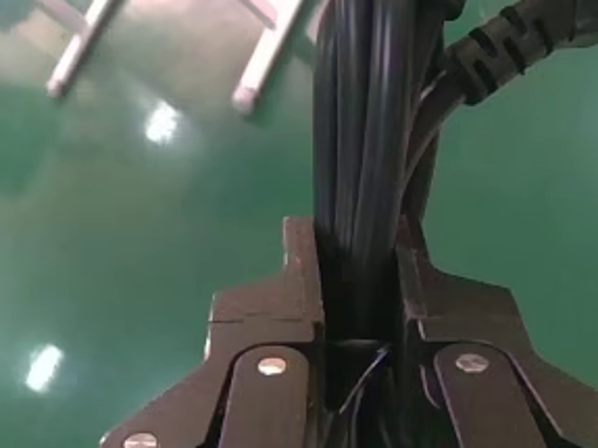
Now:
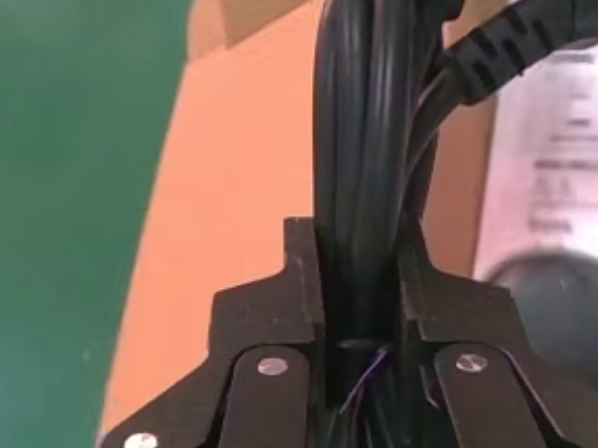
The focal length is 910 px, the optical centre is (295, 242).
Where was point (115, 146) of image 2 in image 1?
[486, 233]
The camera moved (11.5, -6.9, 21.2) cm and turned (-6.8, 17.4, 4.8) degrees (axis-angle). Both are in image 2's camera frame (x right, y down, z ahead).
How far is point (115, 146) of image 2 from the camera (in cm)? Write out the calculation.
Same point in image 1: (486, 233)
Lens distortion: small
Without the rotation = (486, 233) rotated by (6.8, -17.4, -4.8) degrees = (201, 120)
Parallax in x = 201 - 115 = 86 px
Pixels from centre = 201 - 295 = -94 px
Depth = (focal length * move right - pixels from centre * move ahead) / parallax = (910 * 11.5 - (-94) * 21.2) / 86 = (10465 - (-1992.8)) / 86 = 12457.8 / 86 = 144.9 cm
